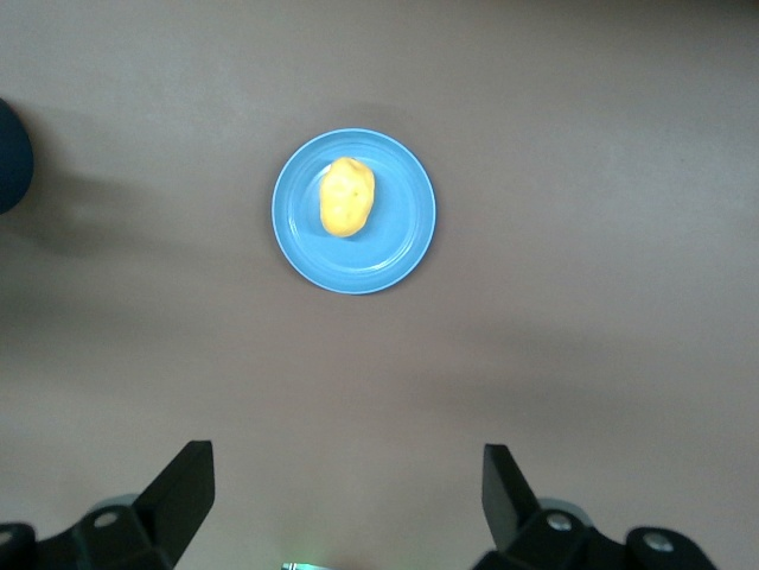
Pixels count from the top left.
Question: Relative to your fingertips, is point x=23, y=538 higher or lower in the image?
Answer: lower

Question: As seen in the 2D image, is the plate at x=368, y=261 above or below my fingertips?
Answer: above

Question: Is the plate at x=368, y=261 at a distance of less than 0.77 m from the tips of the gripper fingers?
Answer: yes

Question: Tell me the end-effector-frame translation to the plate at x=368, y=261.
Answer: 0.003 m left, 0.042 m up, 0.436 m forward

